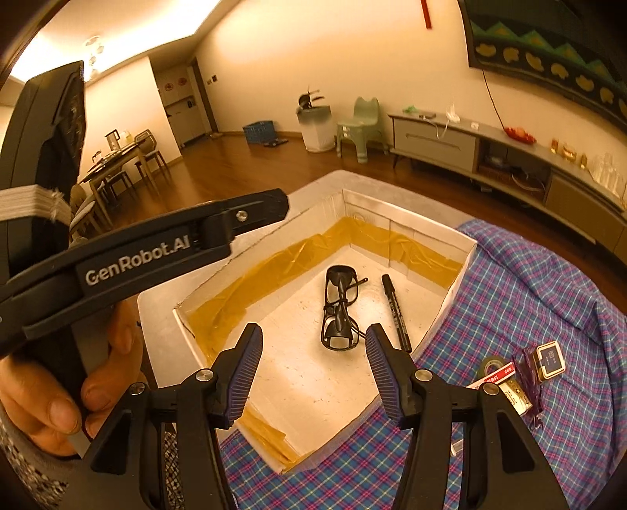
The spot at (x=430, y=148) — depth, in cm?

approximately 129.1 cm

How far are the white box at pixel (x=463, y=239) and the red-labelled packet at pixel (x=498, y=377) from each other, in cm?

approximately 16.9 cm

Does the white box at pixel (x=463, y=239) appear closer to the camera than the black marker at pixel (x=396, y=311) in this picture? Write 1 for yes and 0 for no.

1

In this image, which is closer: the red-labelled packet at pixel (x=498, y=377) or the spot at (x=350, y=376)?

the red-labelled packet at pixel (x=498, y=377)

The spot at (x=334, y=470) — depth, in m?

approximately 0.196 m

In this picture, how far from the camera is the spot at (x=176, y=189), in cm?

approximately 242.9 cm

